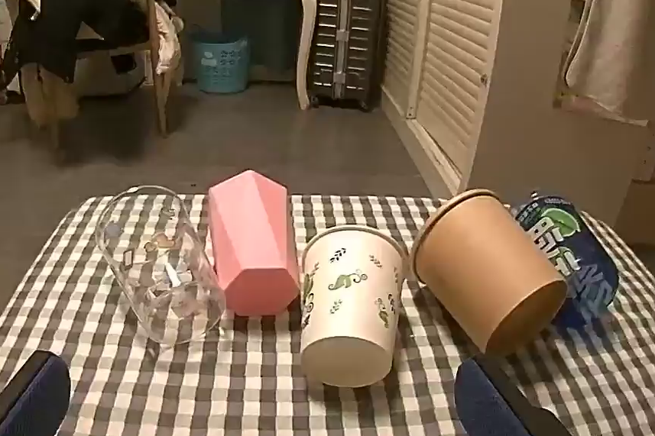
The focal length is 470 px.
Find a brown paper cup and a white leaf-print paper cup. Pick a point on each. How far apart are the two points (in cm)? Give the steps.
Brown paper cup: at (490, 274), depth ≈ 26.7 cm
White leaf-print paper cup: at (352, 305), depth ≈ 25.5 cm
Offset across the image ≈ 9.3 cm
Depth offset = 26.7 − 25.5 = 1.2 cm
Straight-line distance = √(offset across the image² + depth offset²) = √(9.3² + 1.2²) = 9.4 cm
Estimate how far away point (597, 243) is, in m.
0.29
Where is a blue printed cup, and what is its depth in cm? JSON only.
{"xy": [574, 263], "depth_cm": 27.9}
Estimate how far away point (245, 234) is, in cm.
32.0
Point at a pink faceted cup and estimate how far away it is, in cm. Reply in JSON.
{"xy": [253, 251], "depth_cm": 30.8}
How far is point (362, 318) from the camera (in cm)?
24.9
